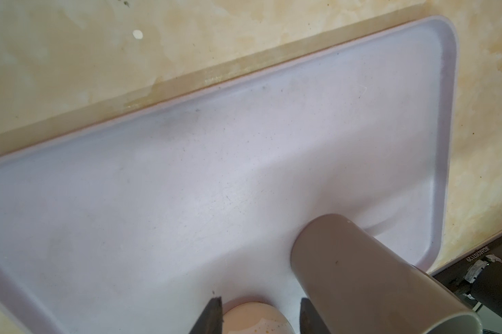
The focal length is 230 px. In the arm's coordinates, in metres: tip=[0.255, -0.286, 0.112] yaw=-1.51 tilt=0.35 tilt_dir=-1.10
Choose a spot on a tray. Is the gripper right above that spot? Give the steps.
Tray: pixel (150, 214)
Where the gripper would land: (218, 206)
Gap right in the image ≈ -0.050 m
Gap up in the image ≈ 0.001 m
Image right, in the arm's axes = (cos(yaw), sin(yaw)) = (cos(-1.51), sin(-1.51)) = (0.061, -0.998)
Image up, in the arm's axes = (-sin(yaw), cos(yaw)) = (0.998, 0.061)
Move = gap right × image right + gap up × image up = -0.050 × (0.061, -0.998) + 0.001 × (0.998, 0.061) = (-0.002, 0.050) m
Goal = tip + move = (0.255, -0.286) + (-0.002, 0.050) = (0.253, -0.236) m
Distance to move = √((-0.002)² + 0.050²) = 0.050 m
Lined up (within 0.02 m)? 0.050 ≥ 0.02, so no
